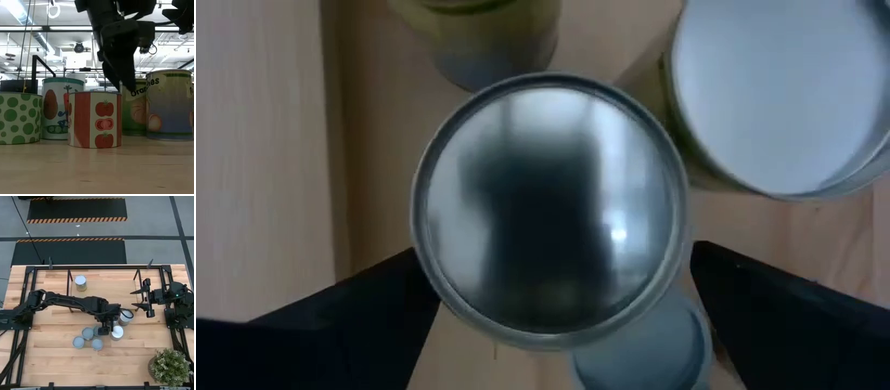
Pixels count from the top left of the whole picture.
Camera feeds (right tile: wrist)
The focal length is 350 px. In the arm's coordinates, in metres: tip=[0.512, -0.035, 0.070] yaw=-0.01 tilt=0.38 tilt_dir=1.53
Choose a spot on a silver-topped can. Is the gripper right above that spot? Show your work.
Silver-topped can: pixel (548, 206)
Going straight down, the gripper lands at: (577, 259)
Error right in the image ≈ -0.009 m
Error up in the image ≈ 0.017 m
Image right, in the arm's axes = (cos(yaw), sin(yaw)) = (cos(-0.01), sin(-0.01)) = (1.000, -0.010)
Image up, in the arm's axes = (-sin(yaw), cos(yaw)) = (0.010, 1.000)
Move = error right × image right + error up × image up = -0.009 × (1.000, -0.010) + 0.017 × (0.010, 1.000) = (-0.009, 0.017) m
Target = tip + move = (0.512, -0.035) + (-0.009, 0.017) = (0.503, -0.018) m
Distance to move = √((-0.009)² + 0.017²) = 0.019 m
Lined up (within 0.02 m)? 0.019 < 0.02, so yes
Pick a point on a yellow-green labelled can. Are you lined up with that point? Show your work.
Yellow-green labelled can: pixel (489, 31)
Going straight down, the gripper lands at: (577, 259)
Error right in the image ≈ -0.027 m
Error up in the image ≈ 0.070 m
Image right, in the arm's axes = (cos(yaw), sin(yaw)) = (cos(-0.01), sin(-0.01)) = (1.000, -0.010)
Image up, in the arm's axes = (-sin(yaw), cos(yaw)) = (0.010, 1.000)
Move = error right × image right + error up × image up = -0.027 × (1.000, -0.010) + 0.070 × (0.010, 1.000) = (-0.026, 0.070) m
Target = tip + move = (0.512, -0.035) + (-0.026, 0.070) = (0.486, 0.035) m
Distance to move = √((-0.026)² + 0.070²) = 0.075 m
Lined up (within 0.02 m)? 0.075 ≥ 0.02, so no
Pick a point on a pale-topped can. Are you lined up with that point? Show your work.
Pale-topped can: pixel (783, 97)
Going straight down, the gripper lands at: (577, 259)
Error right in the image ≈ 0.044 m
Error up in the image ≈ 0.040 m
Image right, in the arm's axes = (cos(yaw), sin(yaw)) = (cos(-0.01), sin(-0.01)) = (1.000, -0.010)
Image up, in the arm's axes = (-sin(yaw), cos(yaw)) = (0.010, 1.000)
Move = error right × image right + error up × image up = 0.044 × (1.000, -0.010) + 0.040 × (0.010, 1.000) = (0.044, 0.040) m
Target = tip + move = (0.512, -0.035) + (0.044, 0.040) = (0.556, 0.005) m
Distance to move = √(0.044² + 0.040²) = 0.059 m
Lined up (within 0.02 m)? 0.059 ≥ 0.02, so no
